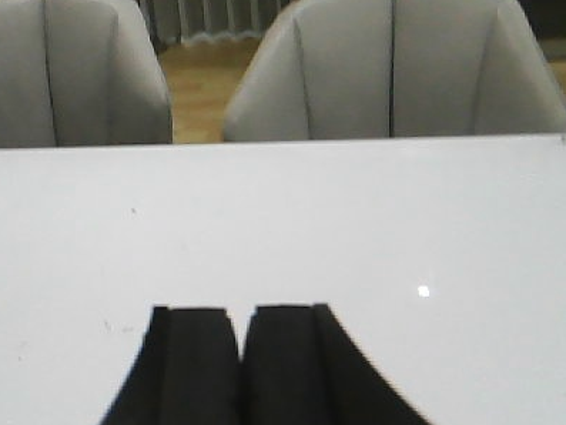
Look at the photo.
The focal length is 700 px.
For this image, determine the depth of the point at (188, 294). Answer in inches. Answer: 25.8 inches.
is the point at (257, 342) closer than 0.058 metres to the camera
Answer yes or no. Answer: No.
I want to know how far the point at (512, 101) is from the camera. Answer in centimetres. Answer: 96.0 centimetres.
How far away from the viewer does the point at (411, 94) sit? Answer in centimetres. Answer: 105.0 centimetres.
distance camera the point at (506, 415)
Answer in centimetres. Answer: 51.2 centimetres.
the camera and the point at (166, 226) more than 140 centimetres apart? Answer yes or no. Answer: No.
